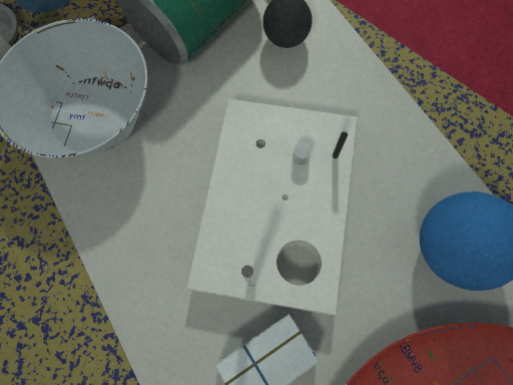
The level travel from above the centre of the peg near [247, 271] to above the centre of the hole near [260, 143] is 0.106 m.
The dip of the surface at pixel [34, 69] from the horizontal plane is 65°.
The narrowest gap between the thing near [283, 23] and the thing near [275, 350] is 0.221 m.
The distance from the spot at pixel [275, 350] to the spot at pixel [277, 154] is 0.140 m.
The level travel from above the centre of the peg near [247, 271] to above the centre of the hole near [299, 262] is 0.036 m.
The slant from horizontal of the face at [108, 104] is 0°.
